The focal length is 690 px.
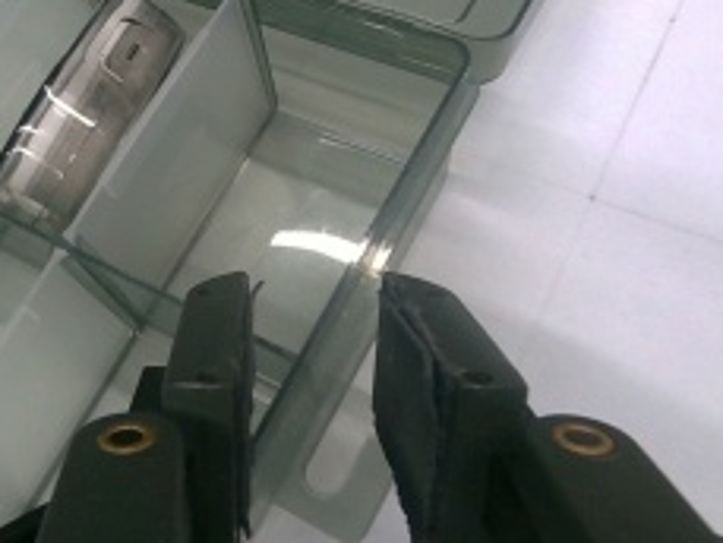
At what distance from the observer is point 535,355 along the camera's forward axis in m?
0.146

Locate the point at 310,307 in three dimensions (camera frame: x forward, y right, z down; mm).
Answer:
(152, -12, 8)

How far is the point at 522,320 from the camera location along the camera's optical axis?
149 millimetres

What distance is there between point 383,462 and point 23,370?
72 mm

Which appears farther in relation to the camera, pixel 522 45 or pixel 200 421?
pixel 522 45

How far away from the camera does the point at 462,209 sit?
0.160 meters

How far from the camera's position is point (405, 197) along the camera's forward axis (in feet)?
0.359

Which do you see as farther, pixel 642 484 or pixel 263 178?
pixel 263 178

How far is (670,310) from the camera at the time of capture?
0.149 metres

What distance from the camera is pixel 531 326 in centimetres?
14.9

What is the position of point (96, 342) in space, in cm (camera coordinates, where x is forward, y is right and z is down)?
(13.7, -5.5, 1.5)

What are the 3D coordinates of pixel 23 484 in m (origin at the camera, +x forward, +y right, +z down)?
(0.129, -0.069, 0.044)

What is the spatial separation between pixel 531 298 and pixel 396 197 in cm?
5.8

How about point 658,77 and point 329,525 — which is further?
point 658,77

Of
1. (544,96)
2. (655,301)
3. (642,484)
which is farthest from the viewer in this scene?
(544,96)

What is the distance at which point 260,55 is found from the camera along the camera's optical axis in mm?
152

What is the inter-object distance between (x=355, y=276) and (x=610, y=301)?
7.2cm

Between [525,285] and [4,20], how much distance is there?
126 mm

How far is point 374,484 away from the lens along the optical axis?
5.38 inches

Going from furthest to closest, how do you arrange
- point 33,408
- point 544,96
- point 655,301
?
point 544,96 > point 655,301 > point 33,408

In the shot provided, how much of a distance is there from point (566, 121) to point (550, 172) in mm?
14

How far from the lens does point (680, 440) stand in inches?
5.46
